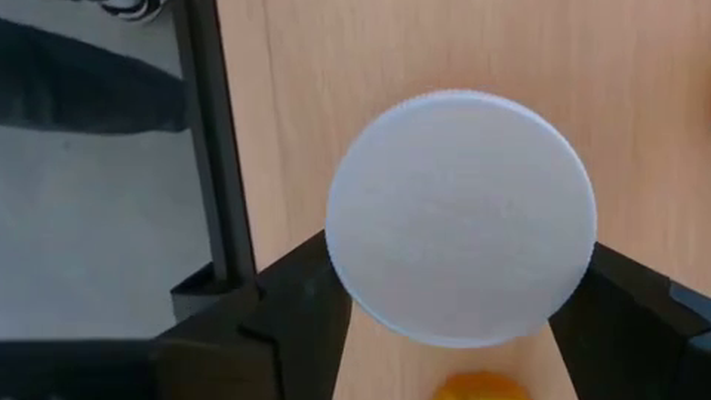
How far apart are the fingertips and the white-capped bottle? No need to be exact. 34 mm
